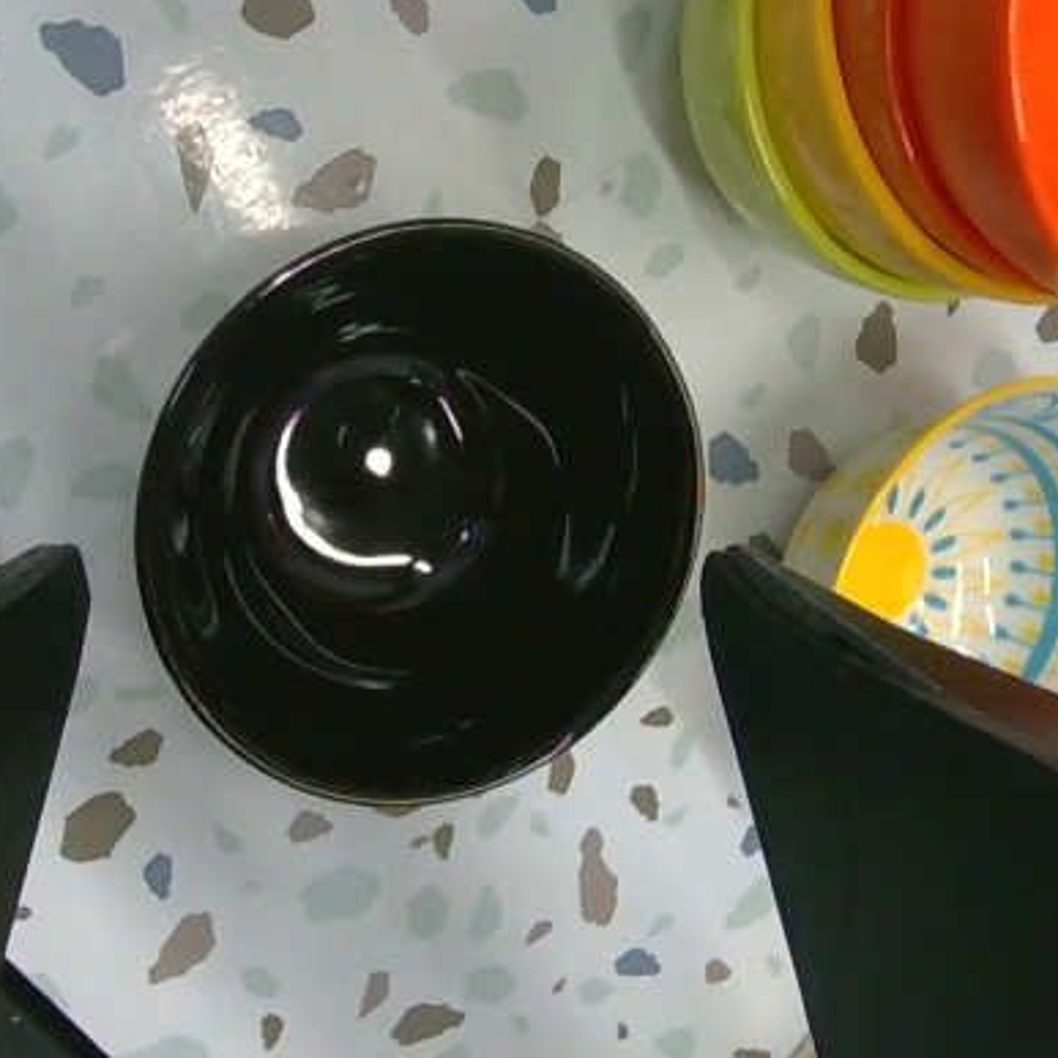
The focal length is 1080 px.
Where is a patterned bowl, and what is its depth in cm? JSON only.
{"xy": [1018, 529], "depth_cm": 30.5}
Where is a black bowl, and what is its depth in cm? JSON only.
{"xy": [416, 520], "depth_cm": 24.7}
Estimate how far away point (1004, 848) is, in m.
0.076
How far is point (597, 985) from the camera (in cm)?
30.8
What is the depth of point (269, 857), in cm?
26.8
